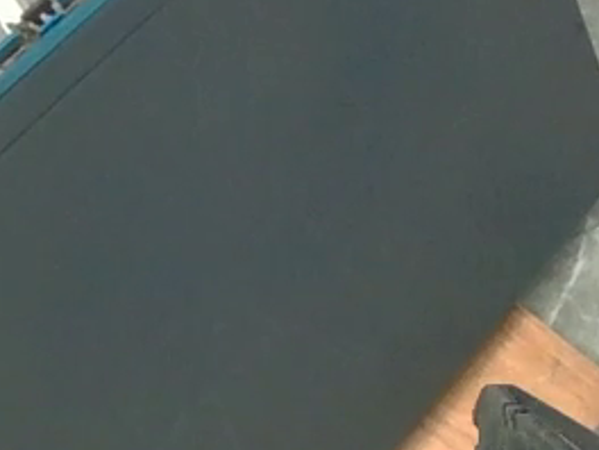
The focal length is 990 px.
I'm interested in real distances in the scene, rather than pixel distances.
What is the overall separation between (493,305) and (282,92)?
0.201 meters

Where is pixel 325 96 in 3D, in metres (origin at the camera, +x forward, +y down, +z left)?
(0.452, -0.058, -0.011)

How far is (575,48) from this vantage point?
1.840 ft

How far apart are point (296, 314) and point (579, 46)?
23.0 cm

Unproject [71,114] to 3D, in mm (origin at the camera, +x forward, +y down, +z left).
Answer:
(372, -42, 88)

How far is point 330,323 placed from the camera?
0.482 metres

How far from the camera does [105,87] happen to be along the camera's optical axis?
0.380 metres

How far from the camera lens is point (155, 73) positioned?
39.3 cm

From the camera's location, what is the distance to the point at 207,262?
428mm

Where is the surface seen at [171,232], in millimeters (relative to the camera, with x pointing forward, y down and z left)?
(412, 4, 55)

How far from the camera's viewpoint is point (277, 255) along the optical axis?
0.453m

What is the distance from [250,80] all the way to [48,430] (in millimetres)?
169

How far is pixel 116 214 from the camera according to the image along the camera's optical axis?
1.290 ft

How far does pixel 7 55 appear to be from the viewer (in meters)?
0.370

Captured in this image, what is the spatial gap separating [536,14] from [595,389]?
20.6 cm

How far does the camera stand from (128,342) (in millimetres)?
408
